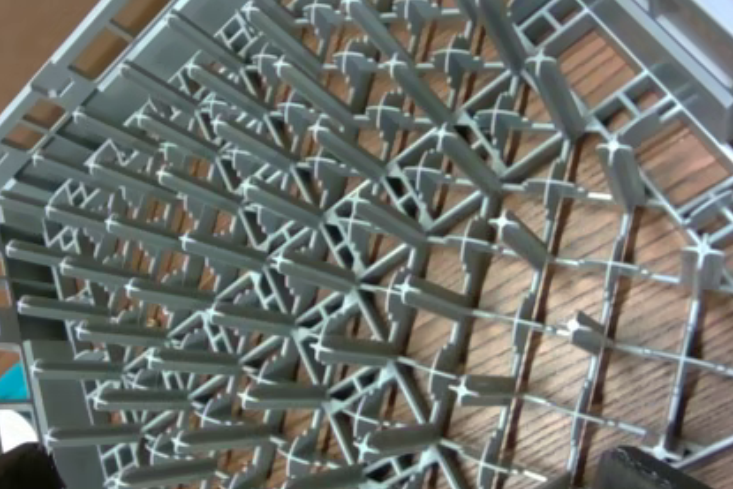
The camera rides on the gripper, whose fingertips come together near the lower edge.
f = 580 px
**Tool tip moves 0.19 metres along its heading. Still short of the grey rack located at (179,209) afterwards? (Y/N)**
Y

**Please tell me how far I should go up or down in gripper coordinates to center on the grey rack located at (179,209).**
0.080 metres down

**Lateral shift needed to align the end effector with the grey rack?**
0.121 metres left

